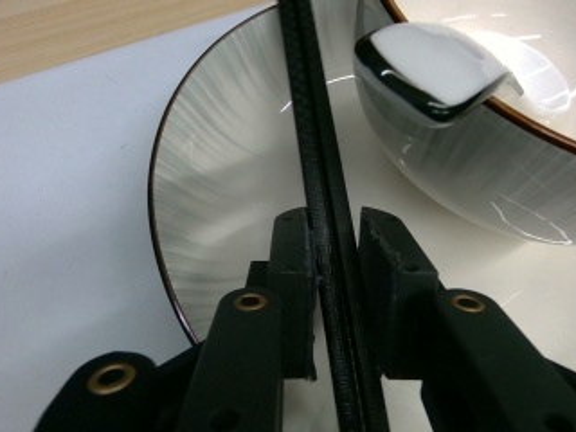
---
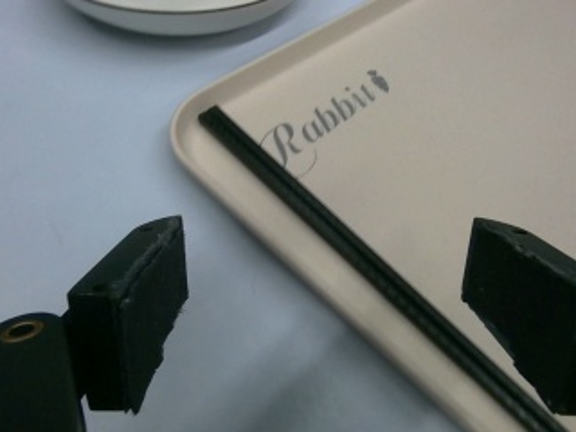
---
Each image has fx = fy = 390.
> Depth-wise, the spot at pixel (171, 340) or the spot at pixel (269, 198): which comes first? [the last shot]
the spot at pixel (171, 340)
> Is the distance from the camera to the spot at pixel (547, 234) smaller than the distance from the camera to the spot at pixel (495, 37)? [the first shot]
yes
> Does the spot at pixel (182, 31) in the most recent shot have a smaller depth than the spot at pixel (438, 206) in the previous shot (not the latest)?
no
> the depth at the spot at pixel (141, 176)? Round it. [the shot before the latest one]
about 14 centimeters
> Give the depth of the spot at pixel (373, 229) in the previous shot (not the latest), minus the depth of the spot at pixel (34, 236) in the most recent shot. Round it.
-8 centimeters
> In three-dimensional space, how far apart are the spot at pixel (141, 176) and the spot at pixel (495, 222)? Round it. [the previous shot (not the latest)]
about 12 centimeters
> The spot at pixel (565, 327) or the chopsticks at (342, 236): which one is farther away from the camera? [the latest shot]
the chopsticks at (342, 236)
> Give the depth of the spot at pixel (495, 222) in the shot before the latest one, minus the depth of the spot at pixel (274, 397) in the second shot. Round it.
-4 centimeters
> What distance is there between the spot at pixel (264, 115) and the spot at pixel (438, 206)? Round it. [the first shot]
about 7 centimeters
